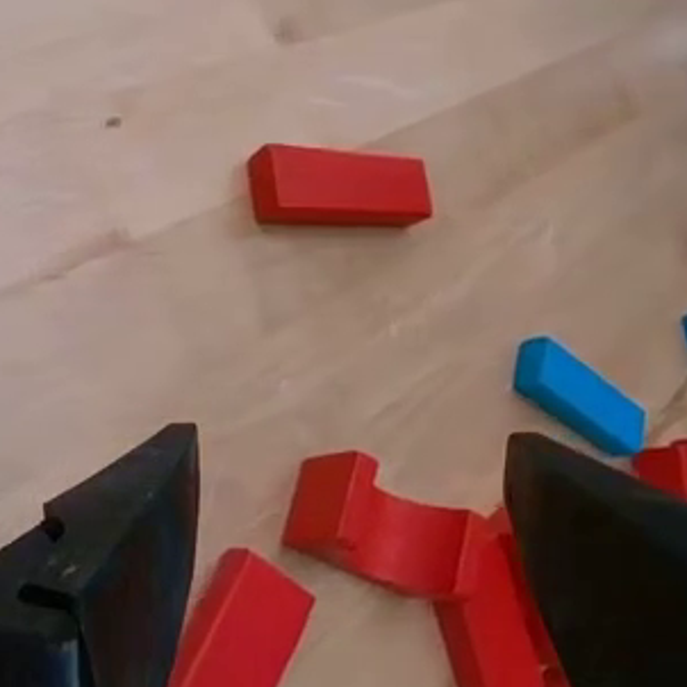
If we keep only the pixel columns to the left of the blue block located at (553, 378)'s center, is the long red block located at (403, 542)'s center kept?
Yes.
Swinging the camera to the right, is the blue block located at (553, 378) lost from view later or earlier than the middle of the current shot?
Later.
